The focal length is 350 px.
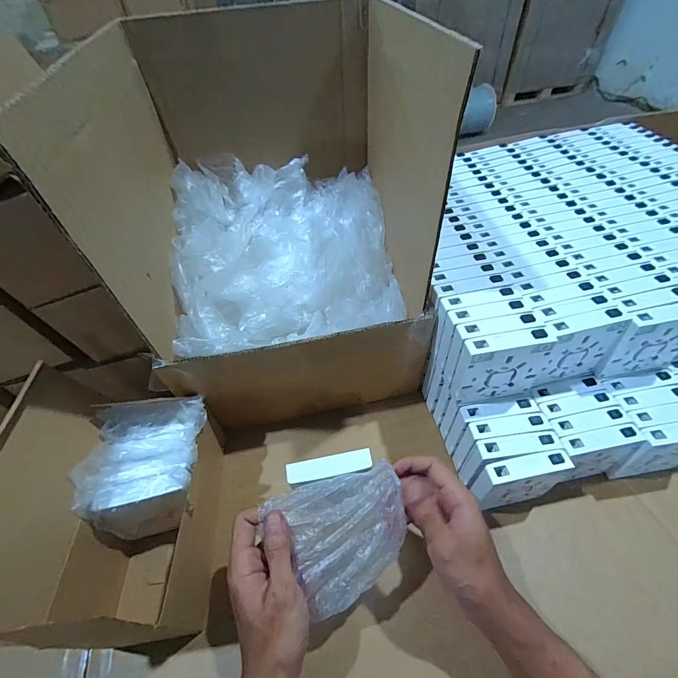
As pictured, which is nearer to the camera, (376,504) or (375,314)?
(376,504)

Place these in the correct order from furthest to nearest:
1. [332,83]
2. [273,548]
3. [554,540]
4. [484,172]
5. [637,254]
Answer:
[484,172], [332,83], [637,254], [554,540], [273,548]

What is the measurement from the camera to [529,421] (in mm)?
361

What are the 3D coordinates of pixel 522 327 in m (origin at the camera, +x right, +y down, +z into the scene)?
(0.181, -0.010, 0.337)

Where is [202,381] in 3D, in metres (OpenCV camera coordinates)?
(-0.152, 0.049, 0.386)

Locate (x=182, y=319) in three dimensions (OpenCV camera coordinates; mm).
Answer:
(-173, -20, 389)

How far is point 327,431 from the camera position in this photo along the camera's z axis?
1.511 feet

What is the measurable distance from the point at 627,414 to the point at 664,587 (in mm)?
169

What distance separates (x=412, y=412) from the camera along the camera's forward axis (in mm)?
479

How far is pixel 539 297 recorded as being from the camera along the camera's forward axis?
370 mm

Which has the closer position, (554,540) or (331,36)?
(554,540)

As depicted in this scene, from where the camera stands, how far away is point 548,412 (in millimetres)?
368

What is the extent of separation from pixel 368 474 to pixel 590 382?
0.287 metres

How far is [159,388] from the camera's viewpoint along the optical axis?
0.371 m

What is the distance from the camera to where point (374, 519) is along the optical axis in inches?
11.50

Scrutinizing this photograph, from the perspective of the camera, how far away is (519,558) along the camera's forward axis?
1.132 ft

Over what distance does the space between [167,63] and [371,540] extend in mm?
558

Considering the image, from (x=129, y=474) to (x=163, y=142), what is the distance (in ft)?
1.310

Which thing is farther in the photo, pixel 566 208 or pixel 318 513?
pixel 566 208

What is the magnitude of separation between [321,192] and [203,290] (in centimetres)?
24.7

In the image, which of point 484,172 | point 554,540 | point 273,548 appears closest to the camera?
point 273,548

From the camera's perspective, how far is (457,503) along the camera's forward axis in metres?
0.289

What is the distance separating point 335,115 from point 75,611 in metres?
0.626
